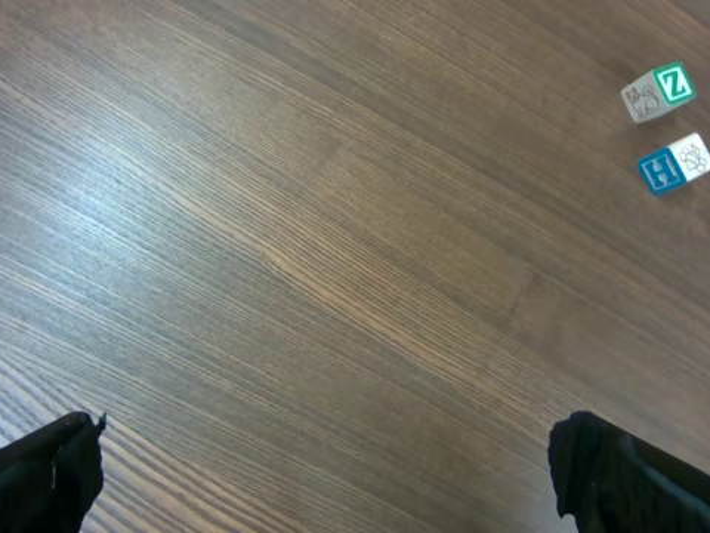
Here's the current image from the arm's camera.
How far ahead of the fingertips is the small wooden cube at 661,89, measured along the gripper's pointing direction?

30.7 cm

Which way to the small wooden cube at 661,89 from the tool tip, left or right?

Right

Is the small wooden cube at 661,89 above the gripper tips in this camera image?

Yes

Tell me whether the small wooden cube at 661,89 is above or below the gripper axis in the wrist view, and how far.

3.5 cm up

